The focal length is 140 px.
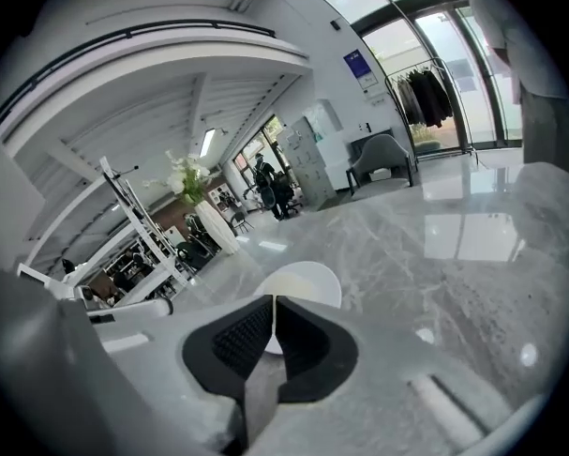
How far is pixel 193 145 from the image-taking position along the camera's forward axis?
9.156 feet

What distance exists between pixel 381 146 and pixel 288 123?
8.880 ft

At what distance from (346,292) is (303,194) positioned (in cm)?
344.8

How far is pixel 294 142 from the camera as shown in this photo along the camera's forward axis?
2699 millimetres

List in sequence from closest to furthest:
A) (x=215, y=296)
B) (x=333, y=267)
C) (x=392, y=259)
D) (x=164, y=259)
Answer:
(x=392, y=259) → (x=333, y=267) → (x=215, y=296) → (x=164, y=259)

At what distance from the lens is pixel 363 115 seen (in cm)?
194.1

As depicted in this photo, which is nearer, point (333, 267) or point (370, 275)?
point (370, 275)

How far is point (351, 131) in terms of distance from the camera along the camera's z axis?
2254 millimetres

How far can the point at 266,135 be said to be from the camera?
3.835m

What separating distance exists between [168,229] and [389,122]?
671.7cm

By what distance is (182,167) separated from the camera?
35.1 centimetres

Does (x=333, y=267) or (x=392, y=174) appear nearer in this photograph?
(x=333, y=267)

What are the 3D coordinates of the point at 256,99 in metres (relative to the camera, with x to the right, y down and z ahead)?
(-0.626, -3.035, 2.630)

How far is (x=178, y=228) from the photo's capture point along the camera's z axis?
4417 mm

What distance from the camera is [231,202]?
5.162m

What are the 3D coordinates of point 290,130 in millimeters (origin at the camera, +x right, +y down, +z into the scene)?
(135, -2009, 2598)

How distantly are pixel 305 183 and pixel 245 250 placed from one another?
9.931 feet
